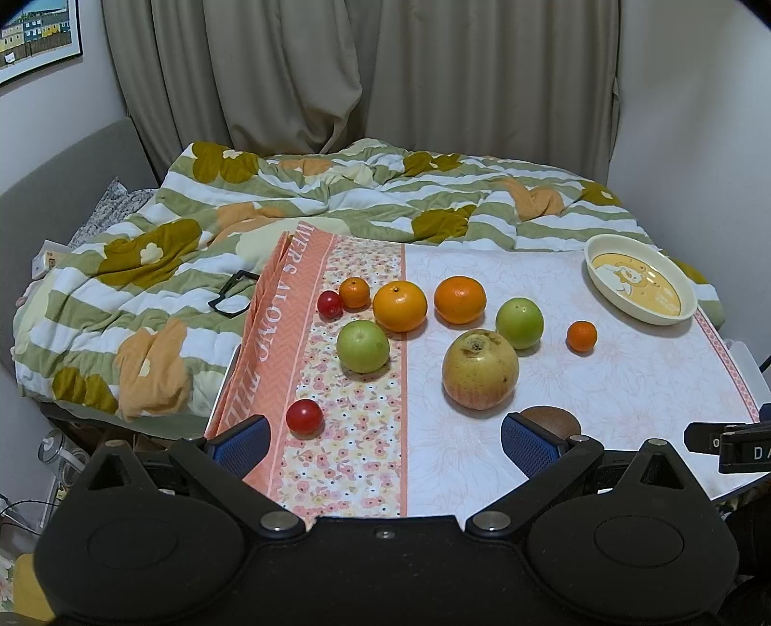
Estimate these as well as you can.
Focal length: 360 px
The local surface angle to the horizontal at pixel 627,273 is 1 degree.
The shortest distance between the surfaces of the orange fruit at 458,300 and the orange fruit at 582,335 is 9.9 cm.
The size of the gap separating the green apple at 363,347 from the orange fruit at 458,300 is 7.9 cm.
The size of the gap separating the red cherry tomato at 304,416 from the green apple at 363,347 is 5.0 cm.
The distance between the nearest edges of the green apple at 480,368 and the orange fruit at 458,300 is 6.4 cm.
